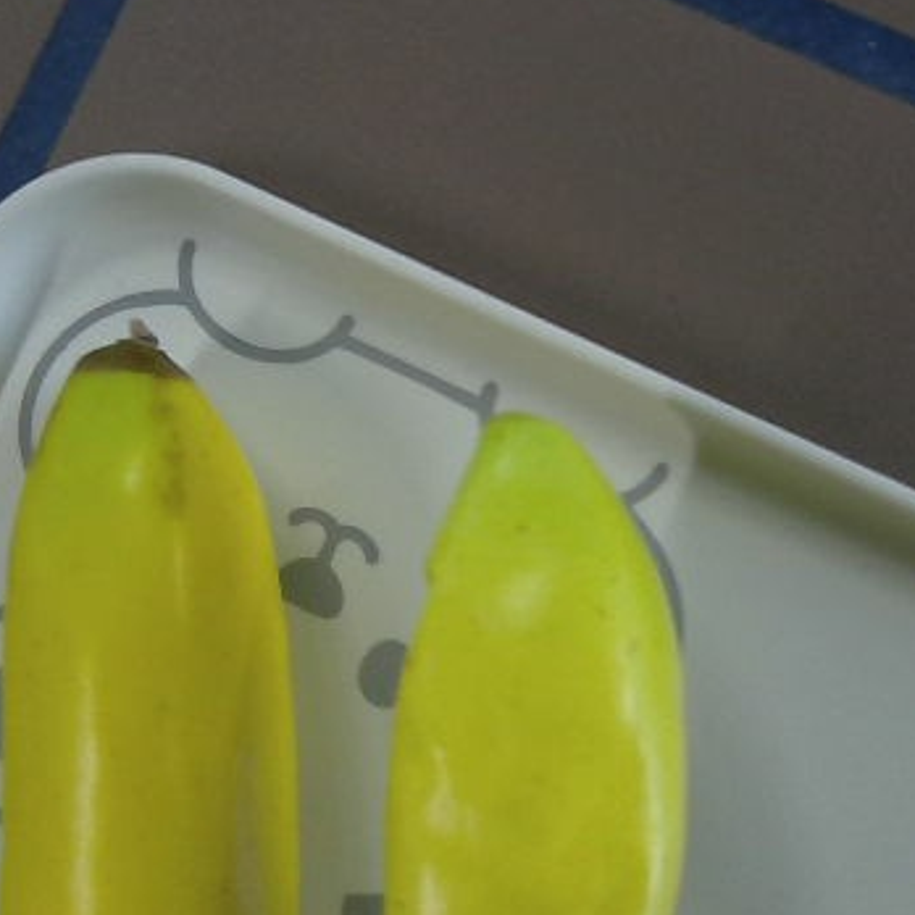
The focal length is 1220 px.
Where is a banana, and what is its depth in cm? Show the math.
Pixel: (151, 840)
Endpoints: (3, 667), (287, 667)
Span in the image = 287 - 3 = 284 px
Actual span: about 3.8 cm
Depth = focal length * actual span / span in the image = 1220 * 3.8 / 284 = 16.3 cm
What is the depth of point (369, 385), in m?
0.195
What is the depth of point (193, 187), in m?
0.194
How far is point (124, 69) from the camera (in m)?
0.206
